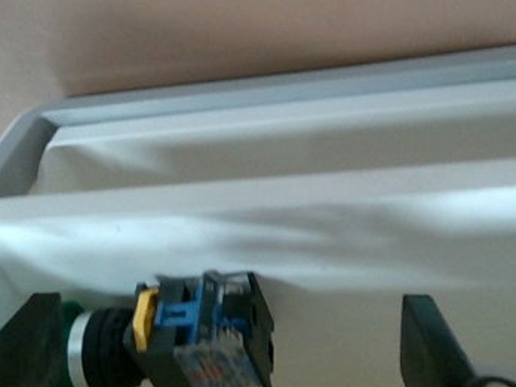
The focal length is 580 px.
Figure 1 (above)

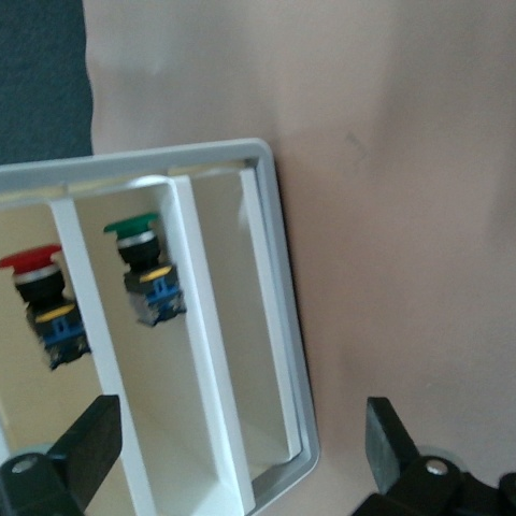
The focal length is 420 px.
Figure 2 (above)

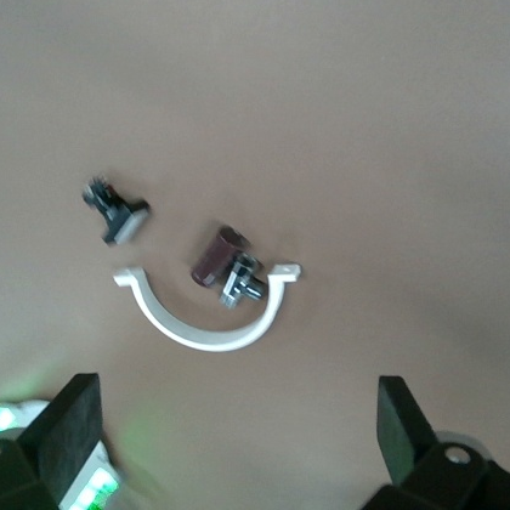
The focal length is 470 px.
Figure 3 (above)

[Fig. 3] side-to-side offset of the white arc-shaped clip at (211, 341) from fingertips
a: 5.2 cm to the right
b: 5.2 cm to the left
b
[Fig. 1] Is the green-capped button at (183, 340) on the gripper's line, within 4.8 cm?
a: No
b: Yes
b
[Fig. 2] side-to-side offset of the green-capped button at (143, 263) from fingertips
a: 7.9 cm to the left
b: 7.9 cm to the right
a
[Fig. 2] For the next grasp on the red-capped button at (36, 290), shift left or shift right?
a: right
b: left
b
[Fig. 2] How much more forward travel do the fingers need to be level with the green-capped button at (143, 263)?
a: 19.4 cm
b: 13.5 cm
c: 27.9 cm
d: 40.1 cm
b
